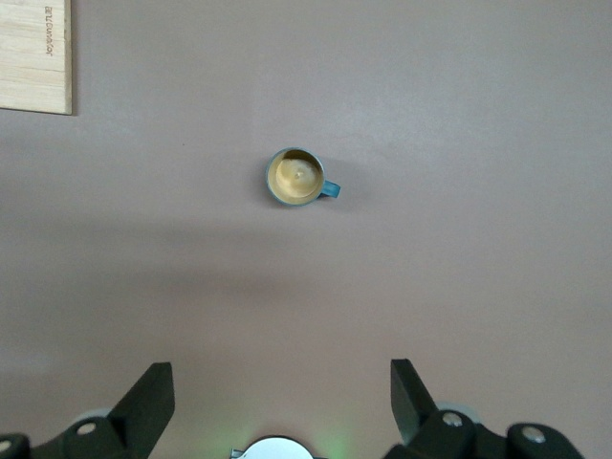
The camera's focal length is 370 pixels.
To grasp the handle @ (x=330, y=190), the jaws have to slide right.
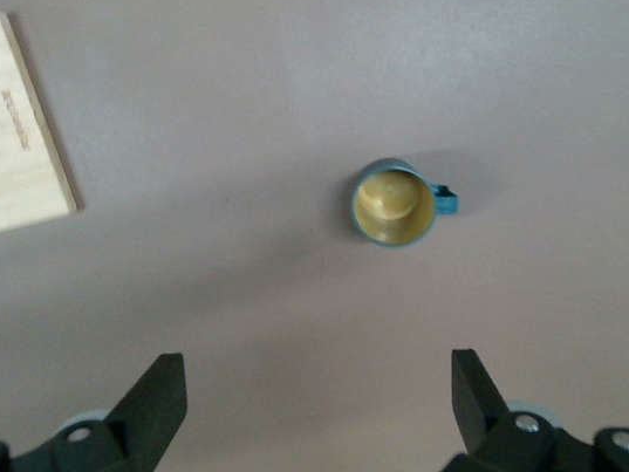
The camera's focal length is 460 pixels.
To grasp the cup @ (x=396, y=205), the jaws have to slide right.
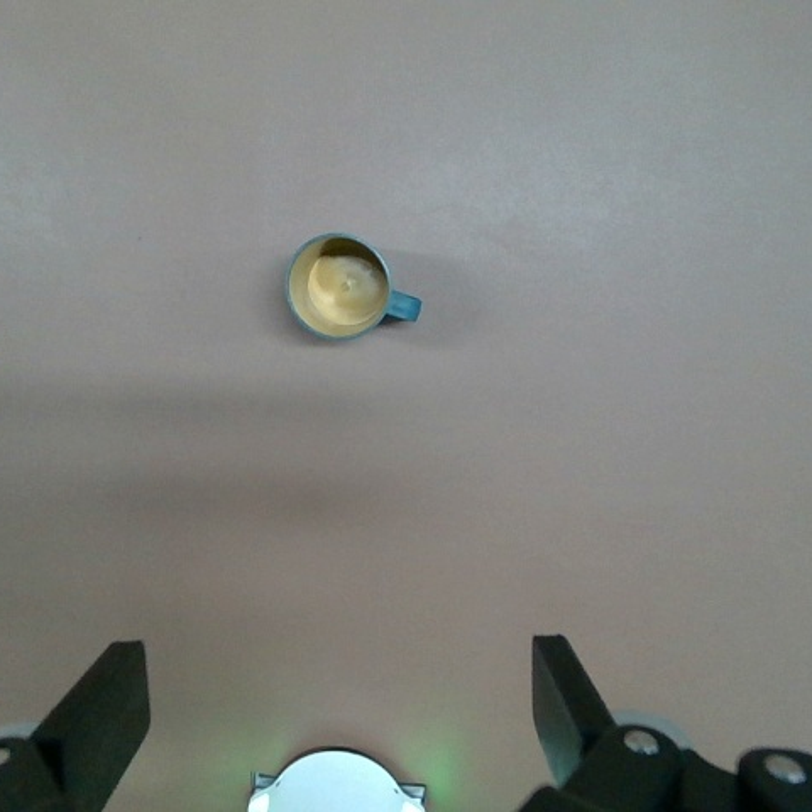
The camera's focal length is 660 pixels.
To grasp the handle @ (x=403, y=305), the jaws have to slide right.
